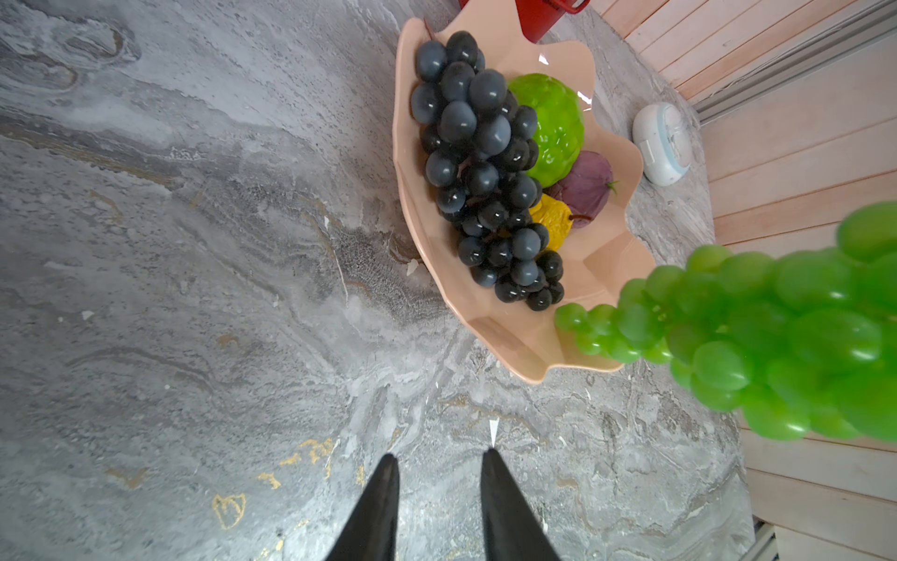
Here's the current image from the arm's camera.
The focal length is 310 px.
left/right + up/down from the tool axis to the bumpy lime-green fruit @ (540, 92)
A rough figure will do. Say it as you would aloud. Right by sixty-nine millimetres and up by one hundred three millimetres
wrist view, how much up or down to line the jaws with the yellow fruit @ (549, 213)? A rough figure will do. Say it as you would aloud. Up by thirty-three millimetres
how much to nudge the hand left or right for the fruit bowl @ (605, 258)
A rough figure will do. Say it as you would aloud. Right by one hundred fifty-two millimetres
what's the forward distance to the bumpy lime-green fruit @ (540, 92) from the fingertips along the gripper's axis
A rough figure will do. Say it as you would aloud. One hundred seventy-seven millimetres
